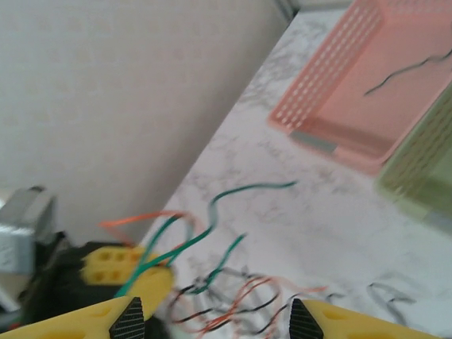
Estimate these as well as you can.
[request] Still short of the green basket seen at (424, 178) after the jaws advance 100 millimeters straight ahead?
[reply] Yes.
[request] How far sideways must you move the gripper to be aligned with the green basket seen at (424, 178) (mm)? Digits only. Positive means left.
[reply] -256
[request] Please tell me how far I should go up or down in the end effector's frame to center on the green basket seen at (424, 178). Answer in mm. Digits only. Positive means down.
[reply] 79
